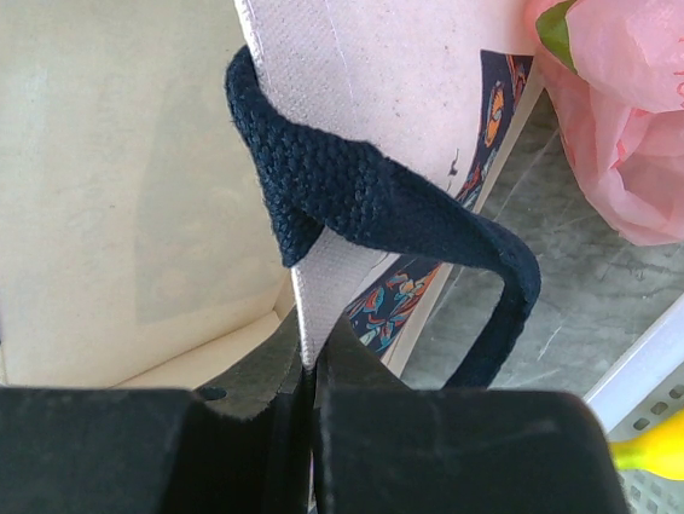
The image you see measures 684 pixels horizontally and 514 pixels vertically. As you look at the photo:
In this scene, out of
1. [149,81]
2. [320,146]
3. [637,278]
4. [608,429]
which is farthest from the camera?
[637,278]

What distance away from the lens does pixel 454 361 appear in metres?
0.37

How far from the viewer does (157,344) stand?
1.107ft

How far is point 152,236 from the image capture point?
0.975ft

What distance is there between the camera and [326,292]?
0.10 meters

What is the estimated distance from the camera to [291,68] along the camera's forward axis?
85 mm

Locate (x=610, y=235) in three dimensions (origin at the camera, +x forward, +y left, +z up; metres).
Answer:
(0.293, -0.166, 0.013)

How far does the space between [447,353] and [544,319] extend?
0.08 meters

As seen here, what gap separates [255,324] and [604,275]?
0.858 feet

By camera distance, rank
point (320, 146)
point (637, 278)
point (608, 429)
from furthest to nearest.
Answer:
point (637, 278) → point (608, 429) → point (320, 146)

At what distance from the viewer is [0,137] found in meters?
0.22

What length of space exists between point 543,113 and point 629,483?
251mm

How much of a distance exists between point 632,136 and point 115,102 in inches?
10.24

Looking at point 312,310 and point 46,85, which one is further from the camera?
point 46,85

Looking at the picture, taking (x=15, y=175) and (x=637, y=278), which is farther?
(x=637, y=278)

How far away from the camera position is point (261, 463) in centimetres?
5.4

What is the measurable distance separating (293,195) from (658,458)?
0.28m

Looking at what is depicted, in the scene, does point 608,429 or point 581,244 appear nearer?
point 608,429

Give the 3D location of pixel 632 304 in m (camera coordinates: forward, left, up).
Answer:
(0.295, -0.180, -0.029)

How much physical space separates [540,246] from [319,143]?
0.894 ft

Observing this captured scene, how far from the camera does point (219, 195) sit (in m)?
0.32

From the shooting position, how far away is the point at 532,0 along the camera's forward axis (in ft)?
0.66

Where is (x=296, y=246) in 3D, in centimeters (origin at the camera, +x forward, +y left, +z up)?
(9.0, 0.9, 0.2)
